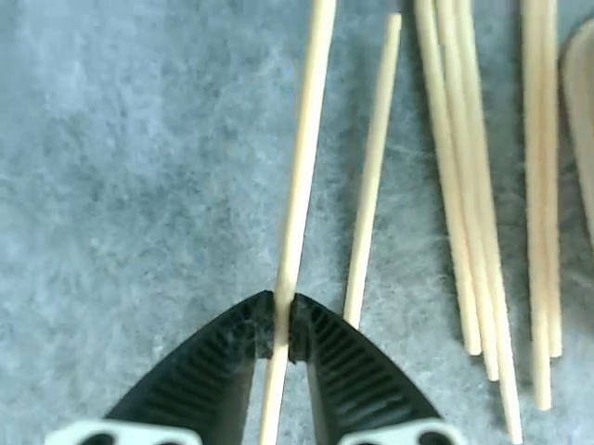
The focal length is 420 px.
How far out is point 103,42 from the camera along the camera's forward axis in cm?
12.2

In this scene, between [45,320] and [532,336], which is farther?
[532,336]

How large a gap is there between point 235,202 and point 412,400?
0.263 ft

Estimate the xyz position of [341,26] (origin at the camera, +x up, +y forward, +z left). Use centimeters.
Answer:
(6.2, 13.1, -1.1)

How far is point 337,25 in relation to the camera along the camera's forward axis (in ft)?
0.430

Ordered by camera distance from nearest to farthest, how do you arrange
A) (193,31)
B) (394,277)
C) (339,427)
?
(339,427) → (193,31) → (394,277)

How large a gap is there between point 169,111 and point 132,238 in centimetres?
4.2

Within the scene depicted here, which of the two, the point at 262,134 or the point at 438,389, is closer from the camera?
the point at 262,134

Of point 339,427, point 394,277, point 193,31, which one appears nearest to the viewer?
point 339,427

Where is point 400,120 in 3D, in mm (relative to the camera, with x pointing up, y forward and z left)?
(34, 140, -31)

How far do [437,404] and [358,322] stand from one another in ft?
0.157

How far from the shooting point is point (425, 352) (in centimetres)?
15.6

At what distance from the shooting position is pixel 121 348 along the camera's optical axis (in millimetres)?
139

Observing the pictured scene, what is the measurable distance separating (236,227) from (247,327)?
40 millimetres

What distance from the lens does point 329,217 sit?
0.142 metres

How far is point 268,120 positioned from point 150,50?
4.0 centimetres

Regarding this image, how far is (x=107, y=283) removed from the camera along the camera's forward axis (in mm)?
134

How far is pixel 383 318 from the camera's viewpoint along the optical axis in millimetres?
151

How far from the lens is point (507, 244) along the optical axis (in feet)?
0.504

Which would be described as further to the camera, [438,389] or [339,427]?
[438,389]

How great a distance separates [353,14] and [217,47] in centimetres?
4.3

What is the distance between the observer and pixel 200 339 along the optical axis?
0.100 m

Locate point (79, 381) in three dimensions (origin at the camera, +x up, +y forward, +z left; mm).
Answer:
(-52, 139, 75)
